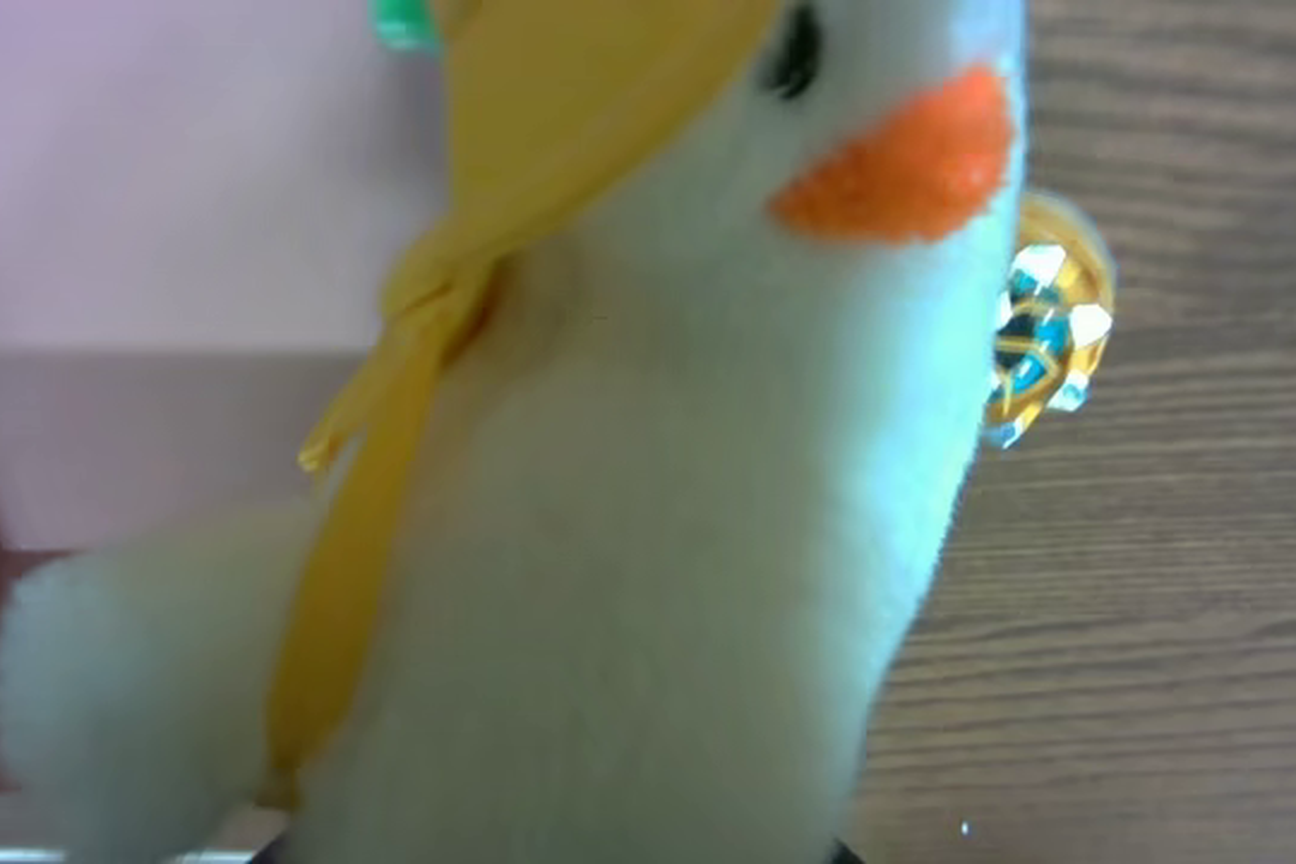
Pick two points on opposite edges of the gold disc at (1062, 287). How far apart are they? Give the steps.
True size ≈ 4.2 cm
Endpoints: (1037, 419), (1077, 209)
Apparent size = sqrt((1077 - 1037)^2 + (419 - 209)^2) = 214 px
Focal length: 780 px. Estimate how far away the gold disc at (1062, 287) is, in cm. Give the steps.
Depth = focal length * true size / apparent size = 780 * 4.2 / 214 = 15.3 cm
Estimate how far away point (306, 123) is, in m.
0.169
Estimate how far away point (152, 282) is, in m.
0.185
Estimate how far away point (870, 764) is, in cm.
25.6
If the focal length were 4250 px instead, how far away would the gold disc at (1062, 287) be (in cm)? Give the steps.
Depth = focal length * true size / apparent size = 4250 * 4.2 / 214 = 83.4 cm
